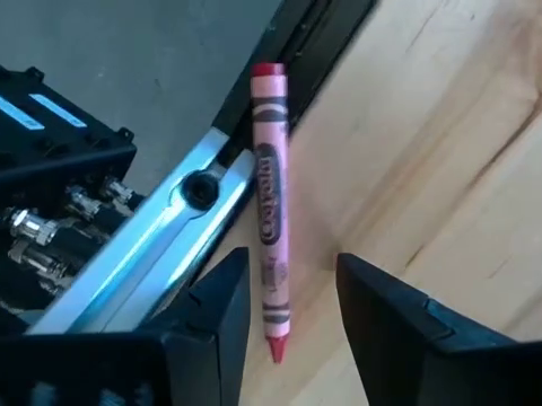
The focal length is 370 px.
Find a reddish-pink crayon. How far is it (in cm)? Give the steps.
Pixel: (271, 227)
Endpoints: (268, 62), (277, 362)
Apparent size = √((277 − 268)² + (362 − 62)²) = 300 px
Real size ≈ 8.7 cm
Distance = focal length × real size / apparent size = 370 × 8.7 / 300 = 10.7 cm
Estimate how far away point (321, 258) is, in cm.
10.9
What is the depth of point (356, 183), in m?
0.102
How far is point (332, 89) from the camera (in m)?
0.096
